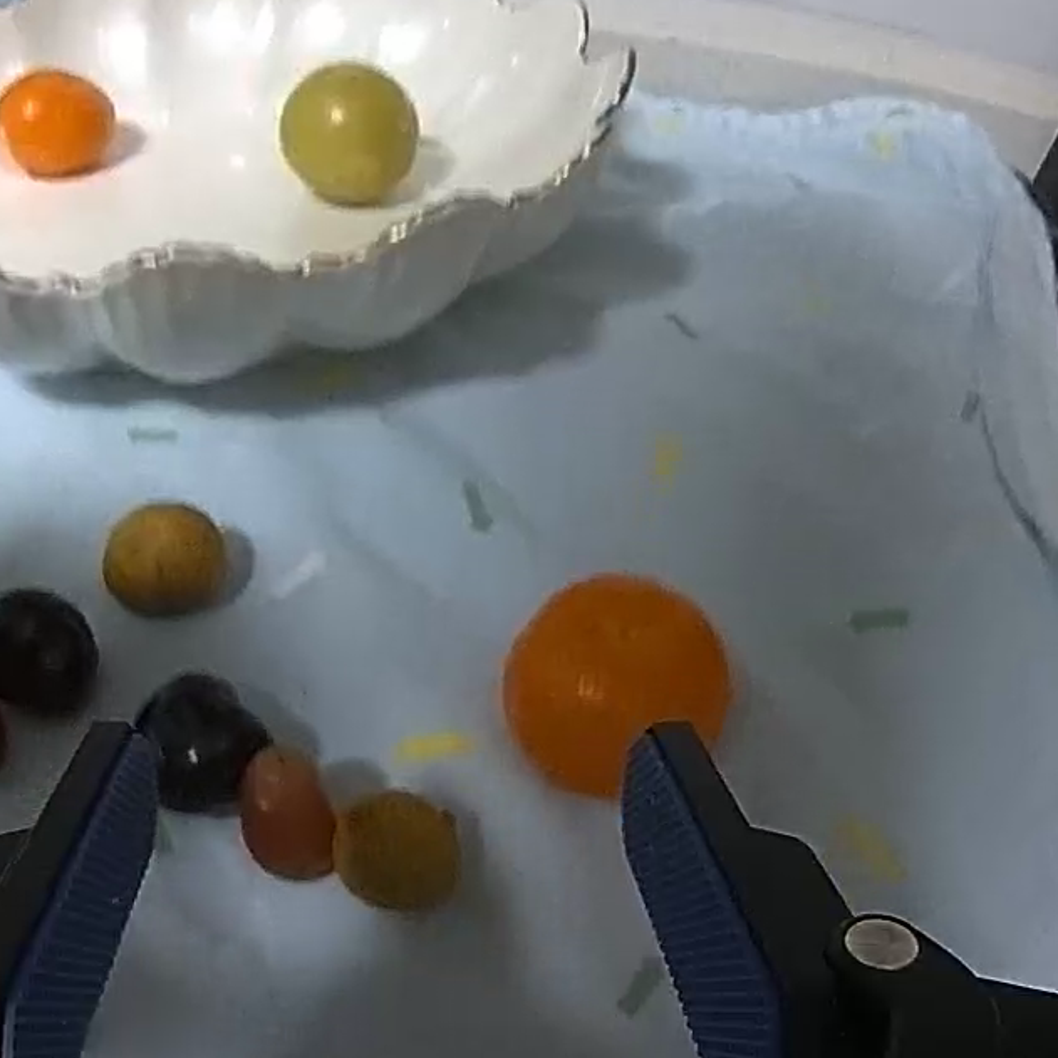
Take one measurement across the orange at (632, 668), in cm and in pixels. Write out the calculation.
Actual size ≈ 4.3 cm
Edge pixels: (512, 732), (712, 626)
Size in the image = √((712 - 512)² + (732 - 626)²) = 226 px
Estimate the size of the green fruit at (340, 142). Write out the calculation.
Actual size ≈ 4.6 cm
Edge pixels: (302, 181), (398, 85)
Size in the image = √((398 - 302)² + (181 - 85)²) = 136 px
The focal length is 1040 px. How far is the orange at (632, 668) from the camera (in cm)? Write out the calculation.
Distance = focal length · actual size / size in the image = 1040 · 4.3 / 226 = 19.8 cm
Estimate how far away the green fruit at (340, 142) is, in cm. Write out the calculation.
Distance = focal length · actual size / size in the image = 1040 · 4.6 / 136 = 35.2 cm
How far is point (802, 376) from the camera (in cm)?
29.4
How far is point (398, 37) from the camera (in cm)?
39.9
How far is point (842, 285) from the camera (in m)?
0.33
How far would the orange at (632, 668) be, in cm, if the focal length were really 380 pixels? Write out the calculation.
Distance = focal length · actual size / size in the image = 380 · 4.3 / 226 = 7.2 cm
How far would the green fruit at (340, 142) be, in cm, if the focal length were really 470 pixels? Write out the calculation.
Distance = focal length · actual size / size in the image = 470 · 4.6 / 136 = 15.9 cm
